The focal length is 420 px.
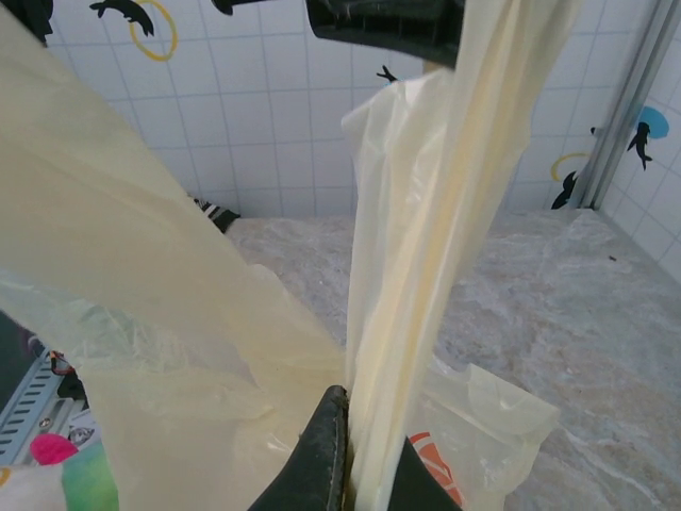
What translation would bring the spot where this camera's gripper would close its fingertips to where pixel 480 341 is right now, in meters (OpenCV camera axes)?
(0.167, 0.071, 0.422)

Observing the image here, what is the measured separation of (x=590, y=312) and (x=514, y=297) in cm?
9.8

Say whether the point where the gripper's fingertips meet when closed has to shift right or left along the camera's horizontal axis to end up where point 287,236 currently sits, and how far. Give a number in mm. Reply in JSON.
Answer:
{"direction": "left", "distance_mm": 97}

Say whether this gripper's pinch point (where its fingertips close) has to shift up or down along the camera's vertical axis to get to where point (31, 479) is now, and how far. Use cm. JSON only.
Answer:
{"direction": "down", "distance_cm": 13.5}

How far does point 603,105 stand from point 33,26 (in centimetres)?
79.3

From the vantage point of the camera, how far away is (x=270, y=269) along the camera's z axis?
630 millimetres

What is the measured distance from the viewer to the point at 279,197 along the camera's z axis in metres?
0.781

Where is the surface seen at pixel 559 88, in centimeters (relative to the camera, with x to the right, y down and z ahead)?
(35.7, -27.8, 68.6)

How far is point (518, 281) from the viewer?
605 mm

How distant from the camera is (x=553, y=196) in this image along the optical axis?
2.680 ft

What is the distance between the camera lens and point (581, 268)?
62.7 cm

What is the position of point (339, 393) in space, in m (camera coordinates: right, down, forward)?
(-0.001, 0.029, 0.087)

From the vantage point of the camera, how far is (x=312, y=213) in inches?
31.75

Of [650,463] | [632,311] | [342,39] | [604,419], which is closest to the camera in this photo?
[342,39]

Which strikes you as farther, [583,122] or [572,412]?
[583,122]

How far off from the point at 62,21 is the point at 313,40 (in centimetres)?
35.6

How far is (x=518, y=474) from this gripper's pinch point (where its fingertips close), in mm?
336

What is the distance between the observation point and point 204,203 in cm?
76.3

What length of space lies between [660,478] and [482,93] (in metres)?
0.482

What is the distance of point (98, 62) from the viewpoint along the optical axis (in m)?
0.618

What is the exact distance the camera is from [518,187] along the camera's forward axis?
0.799m

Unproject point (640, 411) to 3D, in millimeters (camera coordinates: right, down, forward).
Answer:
(315, 165, 438)

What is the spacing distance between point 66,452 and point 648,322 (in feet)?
2.198

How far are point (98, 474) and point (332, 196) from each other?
56.8 centimetres

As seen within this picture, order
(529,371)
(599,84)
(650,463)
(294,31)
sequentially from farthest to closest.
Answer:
1. (599,84)
2. (294,31)
3. (529,371)
4. (650,463)

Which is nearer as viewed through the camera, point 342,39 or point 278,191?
point 342,39
